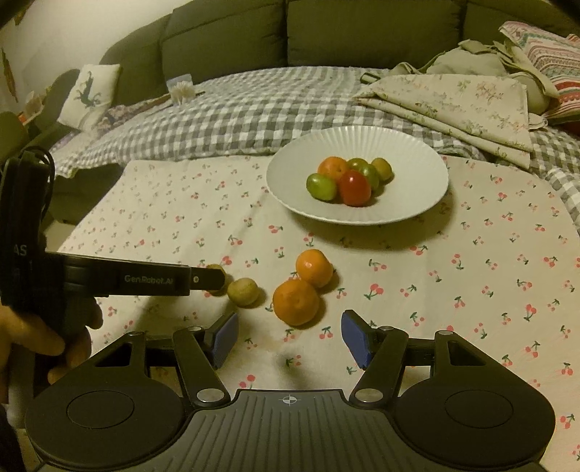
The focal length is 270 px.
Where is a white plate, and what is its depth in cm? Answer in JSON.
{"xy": [409, 159], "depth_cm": 30.7}
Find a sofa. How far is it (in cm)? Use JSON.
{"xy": [326, 32], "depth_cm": 63.8}
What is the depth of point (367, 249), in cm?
25.7
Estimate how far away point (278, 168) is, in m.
0.322
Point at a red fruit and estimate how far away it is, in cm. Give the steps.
Pixel: (355, 188)
Edge pixels: (341, 176), (367, 202)
Size in pixels = √((367 − 341)² + (202 − 176)²) = 37 px
True size ≈ 3.9 cm
Depth = focal length × true size / size in pixels = 270 × 3.9 / 37 = 28.5 cm
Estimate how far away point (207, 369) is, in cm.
6.8
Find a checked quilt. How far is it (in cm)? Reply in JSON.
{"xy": [232, 116], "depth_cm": 43.6}
